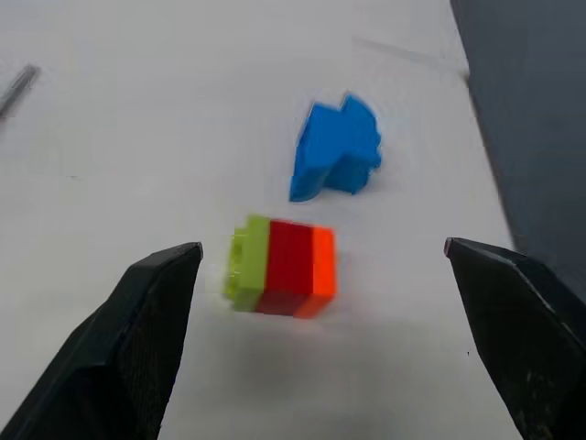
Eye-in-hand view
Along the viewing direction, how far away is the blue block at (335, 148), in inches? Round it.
7 inches from the camera.
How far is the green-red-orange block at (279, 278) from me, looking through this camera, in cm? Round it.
14 centimetres, roughly.
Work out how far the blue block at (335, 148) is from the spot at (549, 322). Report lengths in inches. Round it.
Roughly 6 inches in a straight line.
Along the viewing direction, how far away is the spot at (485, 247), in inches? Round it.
I'd say 4 inches.
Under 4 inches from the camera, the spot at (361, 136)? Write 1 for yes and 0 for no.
0
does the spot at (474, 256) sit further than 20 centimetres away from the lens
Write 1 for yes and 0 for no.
0
